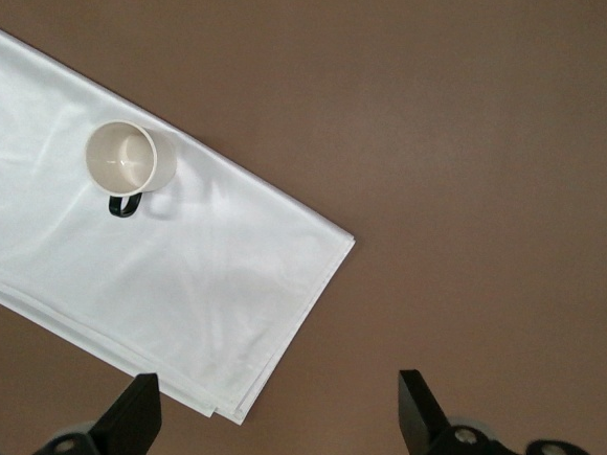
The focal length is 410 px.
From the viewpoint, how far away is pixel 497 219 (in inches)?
22.48

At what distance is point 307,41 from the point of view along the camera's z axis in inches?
21.83

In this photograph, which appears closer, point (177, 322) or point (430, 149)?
point (430, 149)

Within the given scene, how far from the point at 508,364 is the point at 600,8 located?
50.7 centimetres

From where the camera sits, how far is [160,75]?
568 mm

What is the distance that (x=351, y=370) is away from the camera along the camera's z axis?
0.60 m

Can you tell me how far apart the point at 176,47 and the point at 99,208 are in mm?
255

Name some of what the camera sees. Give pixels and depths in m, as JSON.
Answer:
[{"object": "white mug", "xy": [122, 158], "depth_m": 0.580}]

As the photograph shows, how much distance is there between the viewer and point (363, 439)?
618mm

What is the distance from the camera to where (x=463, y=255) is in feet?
1.90

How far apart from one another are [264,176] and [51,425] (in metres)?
0.52

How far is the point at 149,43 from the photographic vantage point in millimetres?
563

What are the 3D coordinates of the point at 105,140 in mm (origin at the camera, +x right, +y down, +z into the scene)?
(-262, -115, 535)

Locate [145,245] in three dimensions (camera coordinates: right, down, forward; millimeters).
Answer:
(-230, 26, 593)

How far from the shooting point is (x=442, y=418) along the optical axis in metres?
0.12

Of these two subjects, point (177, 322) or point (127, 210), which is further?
point (177, 322)

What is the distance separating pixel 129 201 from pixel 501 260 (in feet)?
1.75
